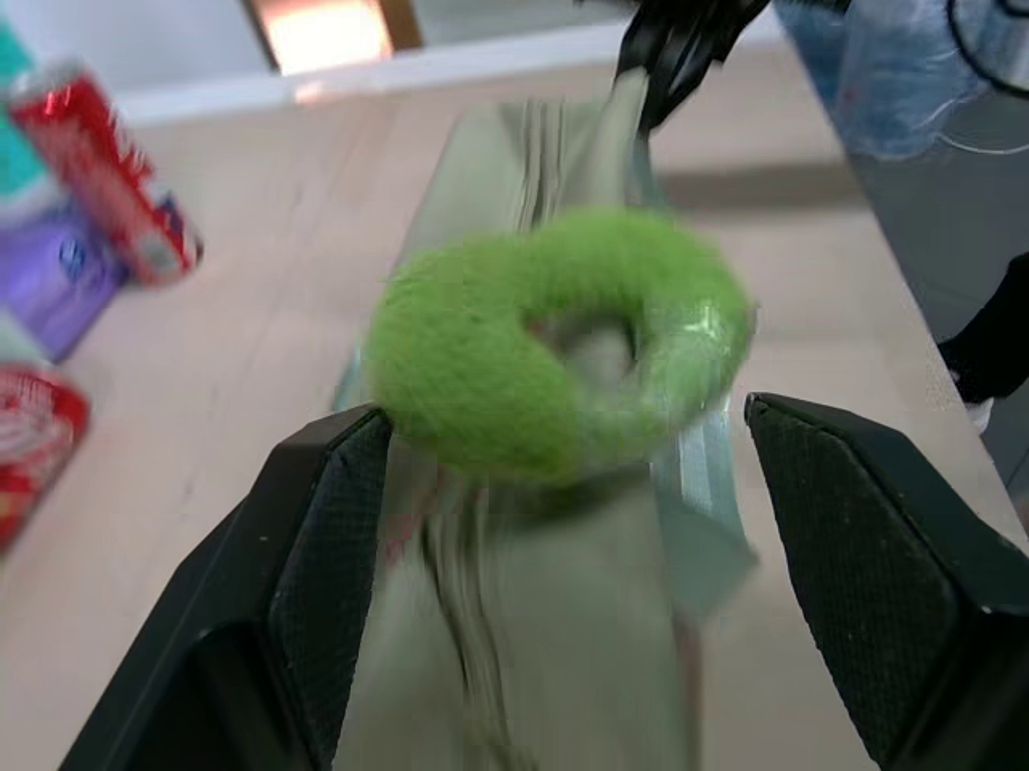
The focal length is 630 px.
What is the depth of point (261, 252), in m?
0.46
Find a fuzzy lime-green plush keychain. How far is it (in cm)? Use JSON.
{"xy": [467, 381], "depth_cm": 9.6}
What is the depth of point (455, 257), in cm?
10.7
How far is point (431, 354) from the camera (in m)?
0.10
